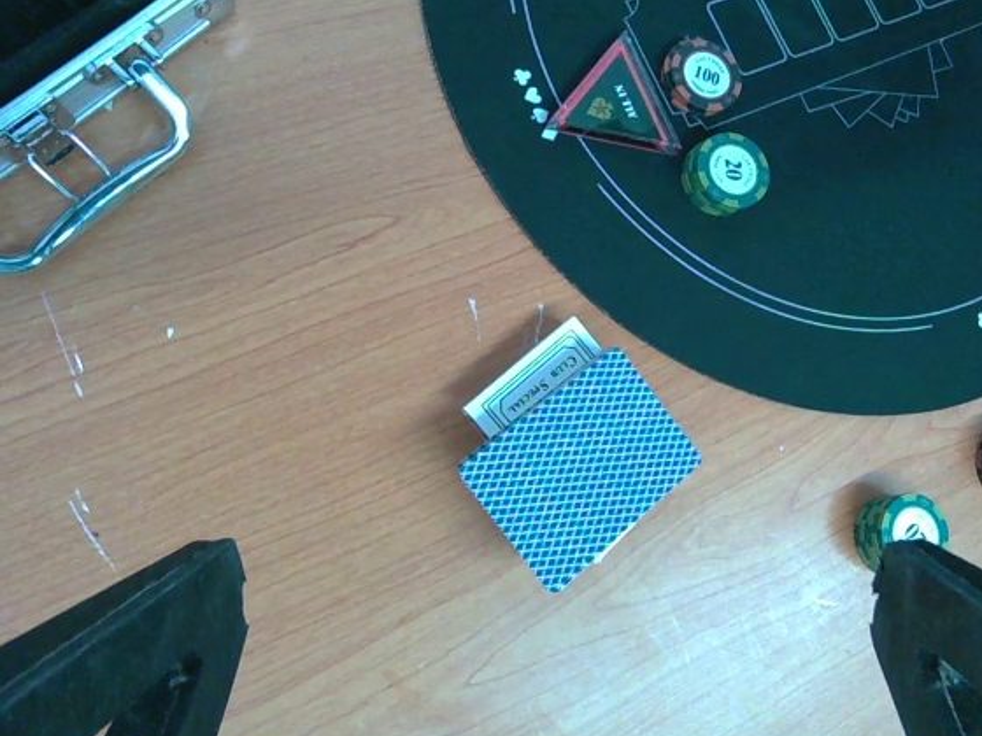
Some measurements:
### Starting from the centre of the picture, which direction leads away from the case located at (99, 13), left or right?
right

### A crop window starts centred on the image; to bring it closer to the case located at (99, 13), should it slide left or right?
left

